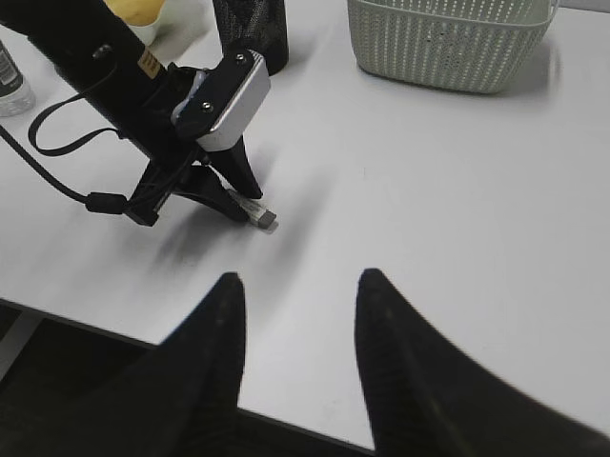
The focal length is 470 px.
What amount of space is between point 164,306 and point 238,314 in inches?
10.46

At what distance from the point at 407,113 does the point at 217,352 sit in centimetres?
42.0

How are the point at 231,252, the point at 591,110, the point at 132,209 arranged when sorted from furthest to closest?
the point at 591,110, the point at 231,252, the point at 132,209

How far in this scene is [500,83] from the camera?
1.514 feet

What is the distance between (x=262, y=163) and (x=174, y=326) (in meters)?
0.169

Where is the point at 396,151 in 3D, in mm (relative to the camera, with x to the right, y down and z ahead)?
(85, -57, 440)

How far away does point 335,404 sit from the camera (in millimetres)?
305

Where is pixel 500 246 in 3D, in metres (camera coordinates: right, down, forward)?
(0.155, 0.027, 0.374)

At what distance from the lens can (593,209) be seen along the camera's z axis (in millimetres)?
392

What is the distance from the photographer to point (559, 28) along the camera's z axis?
21.51 inches

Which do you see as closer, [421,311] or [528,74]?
[421,311]

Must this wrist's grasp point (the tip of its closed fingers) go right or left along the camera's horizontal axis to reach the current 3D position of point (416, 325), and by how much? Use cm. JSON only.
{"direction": "right", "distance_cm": 2.2}

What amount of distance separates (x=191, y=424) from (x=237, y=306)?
40 mm

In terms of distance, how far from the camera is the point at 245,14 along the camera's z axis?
456 millimetres

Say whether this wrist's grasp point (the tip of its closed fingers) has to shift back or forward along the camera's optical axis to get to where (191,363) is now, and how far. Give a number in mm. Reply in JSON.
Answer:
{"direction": "back", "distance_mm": 43}

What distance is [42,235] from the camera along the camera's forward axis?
39.4 cm

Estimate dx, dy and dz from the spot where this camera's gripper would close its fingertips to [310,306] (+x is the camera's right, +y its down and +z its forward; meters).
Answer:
(0.004, 0.045, 0.226)

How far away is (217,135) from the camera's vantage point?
26.6 cm

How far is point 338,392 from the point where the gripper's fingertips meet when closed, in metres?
0.211

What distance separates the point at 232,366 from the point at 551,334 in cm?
29.8

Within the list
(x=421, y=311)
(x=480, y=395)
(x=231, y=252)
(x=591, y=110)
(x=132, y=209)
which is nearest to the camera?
(x=480, y=395)

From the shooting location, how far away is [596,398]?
30.3 centimetres

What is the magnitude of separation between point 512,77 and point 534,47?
0.130 ft

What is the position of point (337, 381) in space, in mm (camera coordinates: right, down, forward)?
(21, 113, 314)

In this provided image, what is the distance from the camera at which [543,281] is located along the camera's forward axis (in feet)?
1.161

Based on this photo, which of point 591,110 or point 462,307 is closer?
point 462,307

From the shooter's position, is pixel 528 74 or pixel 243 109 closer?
pixel 243 109
